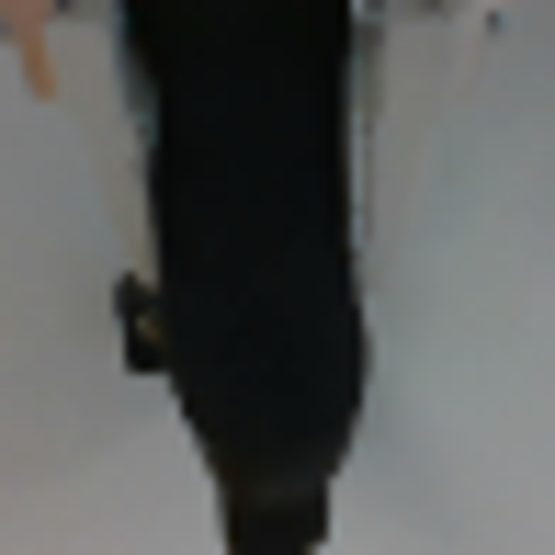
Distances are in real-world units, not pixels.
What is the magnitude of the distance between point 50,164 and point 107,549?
0.349 feet

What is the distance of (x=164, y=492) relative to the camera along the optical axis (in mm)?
297

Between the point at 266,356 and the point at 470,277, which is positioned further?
the point at 470,277

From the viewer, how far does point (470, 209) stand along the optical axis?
0.268m

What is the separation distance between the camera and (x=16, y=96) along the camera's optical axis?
24.1 cm

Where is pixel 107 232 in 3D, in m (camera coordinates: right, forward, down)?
(-0.037, 0.259, -0.010)

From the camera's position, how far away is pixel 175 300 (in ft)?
0.576

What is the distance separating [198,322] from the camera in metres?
0.176

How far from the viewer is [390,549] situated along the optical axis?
0.318 metres

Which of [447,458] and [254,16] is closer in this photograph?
[254,16]

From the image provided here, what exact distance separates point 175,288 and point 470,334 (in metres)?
0.127

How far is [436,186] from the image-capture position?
0.264 m

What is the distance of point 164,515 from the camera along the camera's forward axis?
301 mm

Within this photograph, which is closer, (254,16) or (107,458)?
(254,16)

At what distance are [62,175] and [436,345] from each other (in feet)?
0.322

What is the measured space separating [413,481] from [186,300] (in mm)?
149

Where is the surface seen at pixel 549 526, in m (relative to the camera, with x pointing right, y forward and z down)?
(0.072, 0.322, 0.066)

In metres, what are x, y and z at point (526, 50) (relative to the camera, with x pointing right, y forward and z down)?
(0.053, 0.251, -0.048)

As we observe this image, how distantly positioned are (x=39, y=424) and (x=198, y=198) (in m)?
0.125

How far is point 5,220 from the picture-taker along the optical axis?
25.5 cm

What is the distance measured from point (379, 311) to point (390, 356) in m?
0.014
